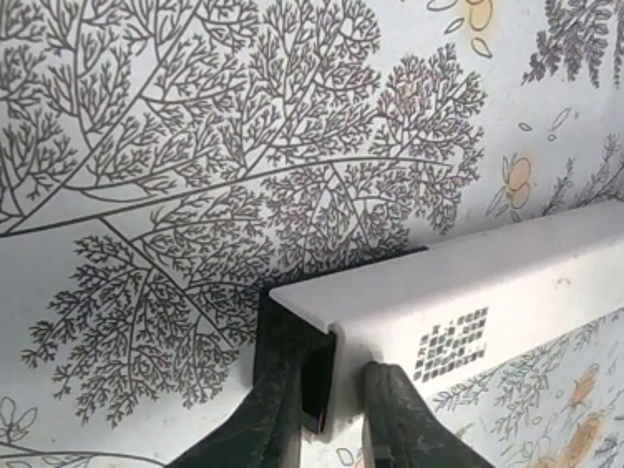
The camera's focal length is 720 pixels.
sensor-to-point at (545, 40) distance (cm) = 19.0
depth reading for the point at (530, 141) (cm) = 20.2
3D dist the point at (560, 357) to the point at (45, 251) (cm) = 20.8
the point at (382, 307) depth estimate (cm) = 14.7
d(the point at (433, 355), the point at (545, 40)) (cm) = 9.1
